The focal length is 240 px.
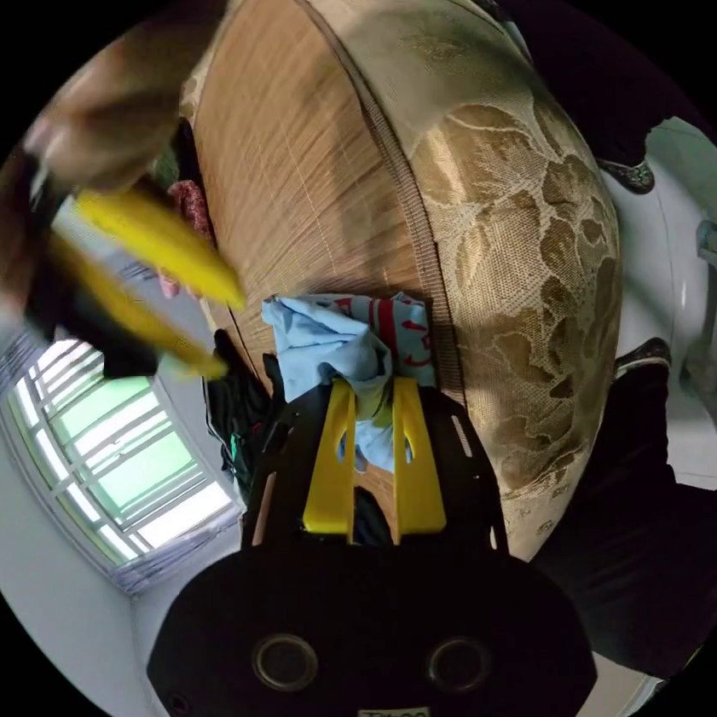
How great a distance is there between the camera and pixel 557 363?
13.1 centimetres

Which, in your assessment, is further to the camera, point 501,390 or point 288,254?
point 288,254

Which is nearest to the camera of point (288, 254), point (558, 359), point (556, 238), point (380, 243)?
point (556, 238)

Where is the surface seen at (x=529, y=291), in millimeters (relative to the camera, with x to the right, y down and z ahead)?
(102, -43, 121)

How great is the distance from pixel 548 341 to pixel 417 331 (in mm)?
90

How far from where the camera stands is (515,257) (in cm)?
11.7

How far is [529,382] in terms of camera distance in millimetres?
140

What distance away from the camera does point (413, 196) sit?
0.140 m

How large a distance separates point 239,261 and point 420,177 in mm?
466

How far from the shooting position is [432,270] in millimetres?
155

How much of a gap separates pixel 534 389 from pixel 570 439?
0.078m

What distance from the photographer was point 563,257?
0.107 meters

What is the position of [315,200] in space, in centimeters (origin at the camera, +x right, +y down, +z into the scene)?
(-4.5, -15.9, 21.4)

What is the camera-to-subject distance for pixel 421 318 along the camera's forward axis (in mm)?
158

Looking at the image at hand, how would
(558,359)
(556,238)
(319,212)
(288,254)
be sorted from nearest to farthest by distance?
(556,238), (558,359), (319,212), (288,254)

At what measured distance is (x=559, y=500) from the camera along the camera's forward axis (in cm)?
16.9

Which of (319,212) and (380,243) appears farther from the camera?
(319,212)

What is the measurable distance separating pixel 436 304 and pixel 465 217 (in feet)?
0.205

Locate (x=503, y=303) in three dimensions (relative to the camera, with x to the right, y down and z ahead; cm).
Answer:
(8.9, -3.6, 13.2)

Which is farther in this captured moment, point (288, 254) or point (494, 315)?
point (288, 254)

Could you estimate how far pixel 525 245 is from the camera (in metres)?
0.112

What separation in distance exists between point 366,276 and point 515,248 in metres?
0.124

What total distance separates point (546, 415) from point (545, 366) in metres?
0.043
